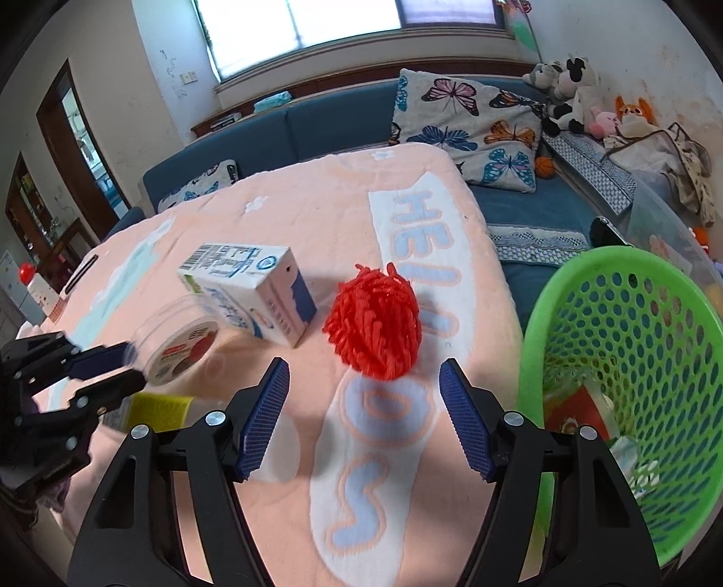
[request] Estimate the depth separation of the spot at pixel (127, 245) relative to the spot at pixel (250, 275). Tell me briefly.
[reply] The spot at pixel (127, 245) is farther by 12.3 inches.
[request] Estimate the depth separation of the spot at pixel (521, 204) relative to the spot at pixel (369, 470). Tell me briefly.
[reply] The spot at pixel (521, 204) is farther by 24.3 inches.
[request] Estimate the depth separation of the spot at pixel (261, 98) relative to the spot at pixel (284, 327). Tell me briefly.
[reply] The spot at pixel (261, 98) is farther by 39.2 inches.
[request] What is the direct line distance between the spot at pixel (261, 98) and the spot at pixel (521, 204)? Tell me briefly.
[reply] I get 54.6 inches.
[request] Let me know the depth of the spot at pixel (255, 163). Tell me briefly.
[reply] The camera is 45.7 inches from the spot at pixel (255, 163).
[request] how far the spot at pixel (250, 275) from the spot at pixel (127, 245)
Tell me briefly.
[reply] It's about 23.3 inches.
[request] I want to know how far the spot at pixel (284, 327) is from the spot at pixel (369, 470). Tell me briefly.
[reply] 4.2 inches
